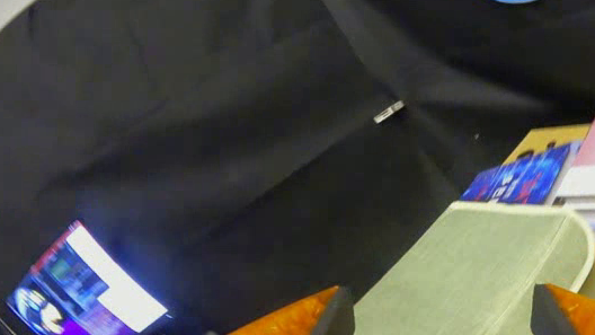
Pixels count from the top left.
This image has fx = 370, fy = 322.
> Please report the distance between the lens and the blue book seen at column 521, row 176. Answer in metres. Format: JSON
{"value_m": 0.567}
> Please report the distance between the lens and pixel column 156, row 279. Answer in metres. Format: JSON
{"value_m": 1.068}
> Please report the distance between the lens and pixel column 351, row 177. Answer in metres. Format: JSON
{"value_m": 1.124}
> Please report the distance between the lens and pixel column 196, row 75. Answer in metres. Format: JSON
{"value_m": 1.132}
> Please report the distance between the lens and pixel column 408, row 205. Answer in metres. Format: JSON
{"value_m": 1.114}
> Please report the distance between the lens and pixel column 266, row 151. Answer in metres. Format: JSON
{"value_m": 1.129}
